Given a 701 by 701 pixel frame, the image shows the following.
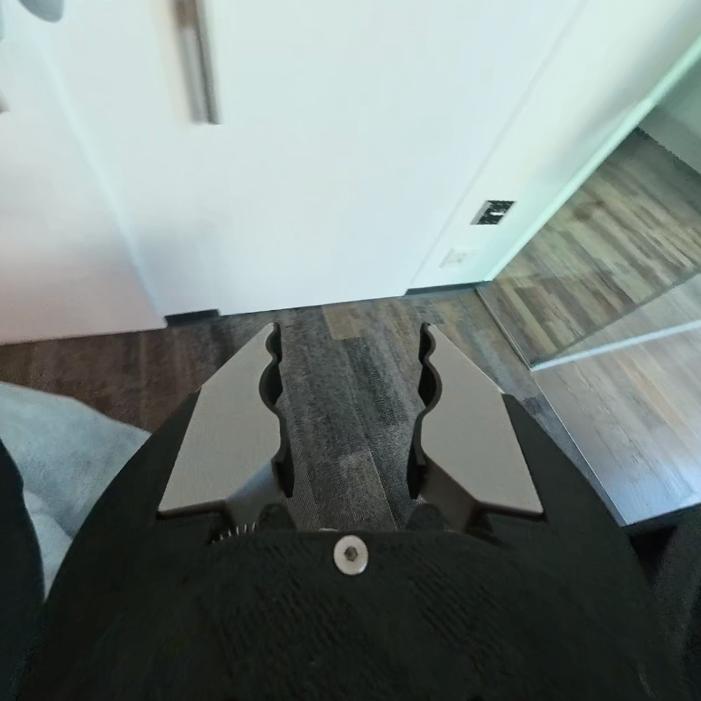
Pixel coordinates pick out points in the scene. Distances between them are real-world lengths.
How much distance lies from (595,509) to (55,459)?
390mm

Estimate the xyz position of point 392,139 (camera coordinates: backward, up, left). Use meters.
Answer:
(-0.845, 0.607, -0.121)

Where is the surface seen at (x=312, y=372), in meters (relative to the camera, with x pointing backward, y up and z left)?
(-1.247, -0.095, 0.162)

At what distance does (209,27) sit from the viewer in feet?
1.674

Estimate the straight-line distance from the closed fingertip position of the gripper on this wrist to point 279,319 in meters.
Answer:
1.234

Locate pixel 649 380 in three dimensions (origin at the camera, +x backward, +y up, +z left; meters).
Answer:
(-1.715, -0.178, -1.743)

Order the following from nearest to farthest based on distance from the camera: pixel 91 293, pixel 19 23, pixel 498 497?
1. pixel 498 497
2. pixel 19 23
3. pixel 91 293

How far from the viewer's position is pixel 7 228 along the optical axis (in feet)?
2.359

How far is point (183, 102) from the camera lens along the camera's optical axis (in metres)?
0.631

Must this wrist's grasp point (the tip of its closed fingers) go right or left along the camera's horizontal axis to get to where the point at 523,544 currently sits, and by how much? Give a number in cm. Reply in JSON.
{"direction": "right", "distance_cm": 3.2}

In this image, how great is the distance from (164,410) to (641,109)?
1.961m

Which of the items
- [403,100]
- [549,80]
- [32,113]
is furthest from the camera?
[549,80]

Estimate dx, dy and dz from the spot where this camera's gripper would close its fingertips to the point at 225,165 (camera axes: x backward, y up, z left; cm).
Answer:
(-61.1, 46.6, 32.6)

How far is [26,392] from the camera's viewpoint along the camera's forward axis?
29.4cm

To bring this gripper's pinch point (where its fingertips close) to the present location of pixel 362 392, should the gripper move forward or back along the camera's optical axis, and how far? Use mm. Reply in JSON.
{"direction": "forward", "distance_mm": 1103}

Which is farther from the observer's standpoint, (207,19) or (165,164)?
(165,164)

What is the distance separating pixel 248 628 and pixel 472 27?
105.2 centimetres

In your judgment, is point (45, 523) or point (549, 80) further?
point (549, 80)

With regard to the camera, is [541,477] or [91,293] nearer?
[541,477]

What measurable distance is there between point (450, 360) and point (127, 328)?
1.364m

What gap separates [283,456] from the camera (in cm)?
7.0

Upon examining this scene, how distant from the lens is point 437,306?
5.326 ft

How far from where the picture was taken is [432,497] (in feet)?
0.233

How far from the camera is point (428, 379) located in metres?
0.101

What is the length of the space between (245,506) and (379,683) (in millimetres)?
40

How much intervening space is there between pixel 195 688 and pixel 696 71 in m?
1.656

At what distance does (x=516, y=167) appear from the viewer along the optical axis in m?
1.071
